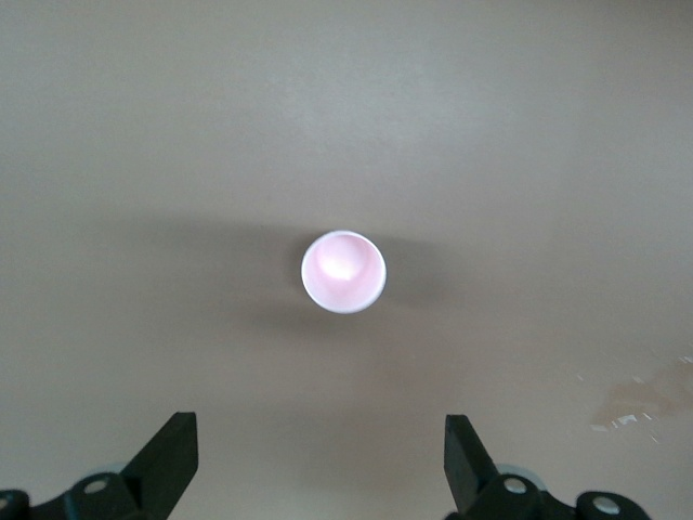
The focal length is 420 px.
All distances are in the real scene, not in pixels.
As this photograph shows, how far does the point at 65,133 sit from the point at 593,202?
56.8 cm

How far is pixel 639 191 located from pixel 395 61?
1.006ft

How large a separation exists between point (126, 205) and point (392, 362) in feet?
1.129

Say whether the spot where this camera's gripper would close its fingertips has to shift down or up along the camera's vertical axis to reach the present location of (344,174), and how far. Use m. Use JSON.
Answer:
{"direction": "up", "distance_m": 0.158}

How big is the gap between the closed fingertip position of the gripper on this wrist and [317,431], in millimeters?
380

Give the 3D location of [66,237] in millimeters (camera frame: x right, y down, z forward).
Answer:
(-305, -29, 448)

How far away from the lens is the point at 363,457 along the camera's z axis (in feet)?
1.726

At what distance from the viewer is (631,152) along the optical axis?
0.454 metres

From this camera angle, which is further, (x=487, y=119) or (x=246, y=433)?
(x=246, y=433)

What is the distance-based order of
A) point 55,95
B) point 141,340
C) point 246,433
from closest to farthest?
point 55,95
point 141,340
point 246,433

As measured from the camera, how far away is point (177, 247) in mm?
457

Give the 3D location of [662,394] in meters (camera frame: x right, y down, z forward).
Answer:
(0.394, 0.164, 0.525)

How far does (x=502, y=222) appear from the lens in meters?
0.466

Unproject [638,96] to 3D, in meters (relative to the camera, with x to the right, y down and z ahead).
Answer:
(0.306, -0.178, 0.441)

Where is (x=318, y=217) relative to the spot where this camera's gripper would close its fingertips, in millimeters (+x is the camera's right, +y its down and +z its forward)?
(-23, -114, 292)

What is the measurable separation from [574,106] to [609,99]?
38 millimetres

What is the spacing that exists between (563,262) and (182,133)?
441 millimetres

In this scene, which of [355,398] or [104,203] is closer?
[104,203]

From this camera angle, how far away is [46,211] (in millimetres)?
441

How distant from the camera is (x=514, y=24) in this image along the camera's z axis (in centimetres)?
42.0

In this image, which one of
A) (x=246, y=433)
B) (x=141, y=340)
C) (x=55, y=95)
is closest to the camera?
(x=55, y=95)

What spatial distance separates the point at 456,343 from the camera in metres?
0.497

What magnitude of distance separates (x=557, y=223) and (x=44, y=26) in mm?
561

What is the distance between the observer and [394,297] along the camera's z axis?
48.1 cm

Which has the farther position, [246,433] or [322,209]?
[246,433]

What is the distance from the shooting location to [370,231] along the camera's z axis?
0.462 meters

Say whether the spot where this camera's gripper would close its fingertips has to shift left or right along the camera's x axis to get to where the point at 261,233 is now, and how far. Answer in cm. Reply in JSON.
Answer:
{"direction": "left", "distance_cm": 8.6}
